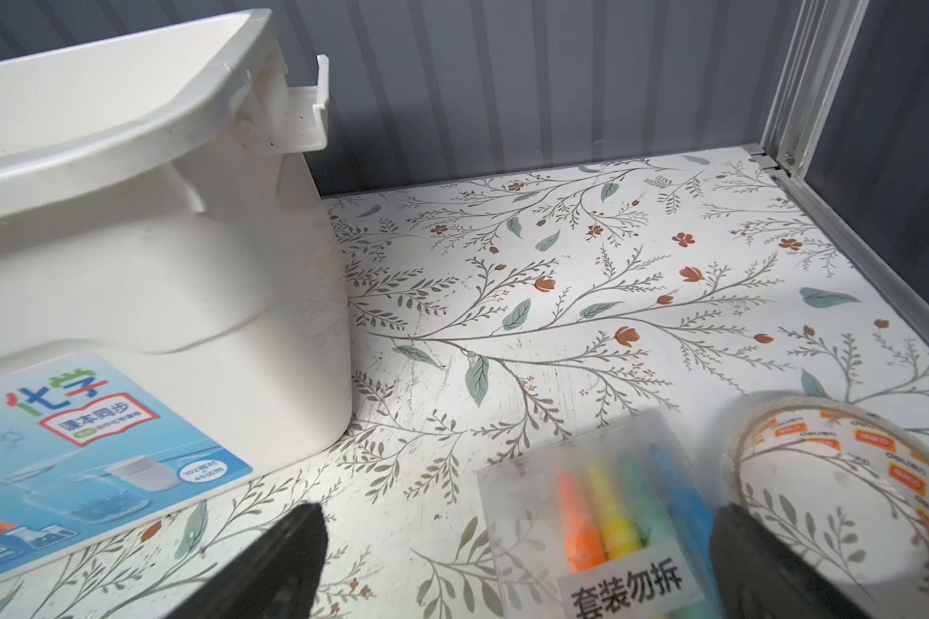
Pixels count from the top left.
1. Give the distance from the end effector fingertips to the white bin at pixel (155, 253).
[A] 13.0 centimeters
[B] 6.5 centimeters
A
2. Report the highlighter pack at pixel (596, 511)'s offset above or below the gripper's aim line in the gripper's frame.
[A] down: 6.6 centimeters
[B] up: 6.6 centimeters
A
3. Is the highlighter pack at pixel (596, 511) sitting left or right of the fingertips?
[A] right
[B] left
A
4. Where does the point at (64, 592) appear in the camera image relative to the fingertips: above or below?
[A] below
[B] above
A
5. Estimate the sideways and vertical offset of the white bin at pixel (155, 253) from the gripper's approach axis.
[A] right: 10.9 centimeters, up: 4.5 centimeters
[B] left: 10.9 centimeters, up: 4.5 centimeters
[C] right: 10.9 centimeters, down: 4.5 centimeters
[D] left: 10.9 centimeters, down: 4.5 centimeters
B
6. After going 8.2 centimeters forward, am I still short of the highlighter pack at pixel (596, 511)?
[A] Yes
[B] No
B
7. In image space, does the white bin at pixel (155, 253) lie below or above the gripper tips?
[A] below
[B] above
B
